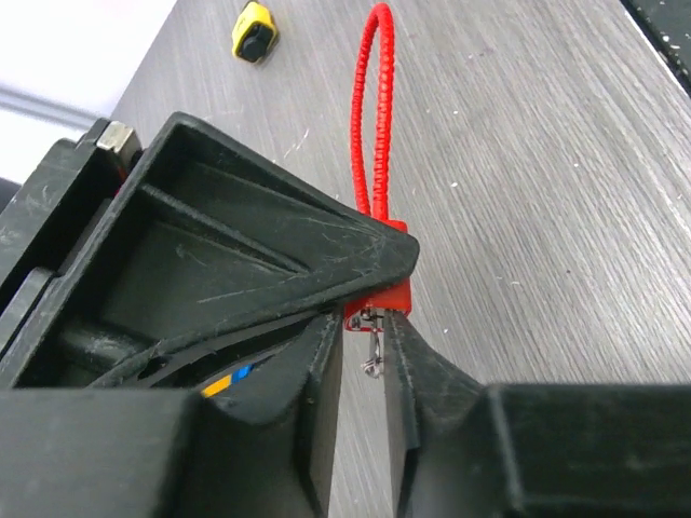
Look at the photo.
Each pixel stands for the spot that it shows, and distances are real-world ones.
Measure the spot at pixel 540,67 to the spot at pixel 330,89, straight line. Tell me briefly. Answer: 19.2 cm
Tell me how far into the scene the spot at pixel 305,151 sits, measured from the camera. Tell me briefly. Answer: Its depth is about 42.3 cm.
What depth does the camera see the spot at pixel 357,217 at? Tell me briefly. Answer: Looks like 14.1 cm.
